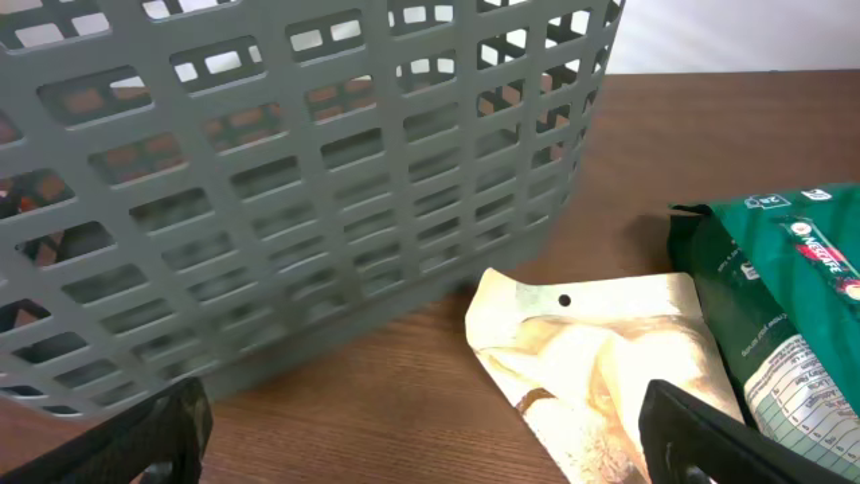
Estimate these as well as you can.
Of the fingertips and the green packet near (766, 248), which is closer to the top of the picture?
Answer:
The green packet near (766, 248)
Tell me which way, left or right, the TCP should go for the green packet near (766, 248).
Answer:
Right
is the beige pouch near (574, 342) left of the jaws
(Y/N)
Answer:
N
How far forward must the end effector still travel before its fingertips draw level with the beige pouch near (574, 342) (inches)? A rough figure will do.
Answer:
4 inches
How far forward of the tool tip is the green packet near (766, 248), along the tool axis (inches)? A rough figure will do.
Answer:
5 inches
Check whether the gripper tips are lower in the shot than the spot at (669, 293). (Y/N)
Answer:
Y
